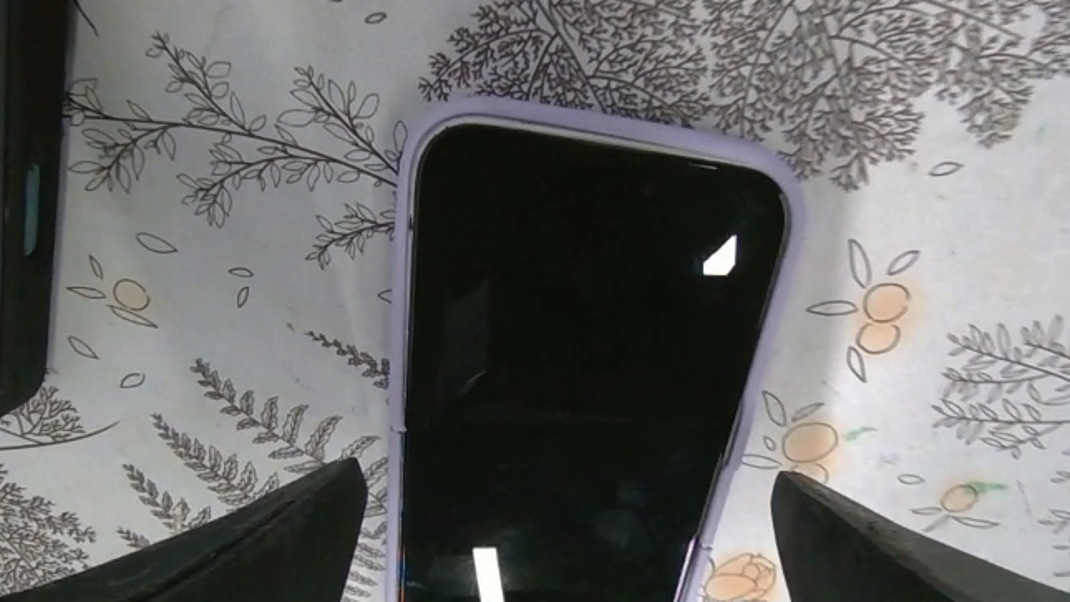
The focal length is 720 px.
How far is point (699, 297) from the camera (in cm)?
13.8
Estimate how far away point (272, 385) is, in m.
0.163
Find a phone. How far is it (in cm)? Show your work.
Pixel: (578, 392)
Edges: (403, 394), (727, 447)
Apparent span = √((727 - 403)² + (447 - 394)²) = 328 px
True span ≈ 7.0 cm
Distance = focal length × true span / apparent span = 720 × 7.0 / 328 = 15.4 cm
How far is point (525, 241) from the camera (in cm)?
13.3
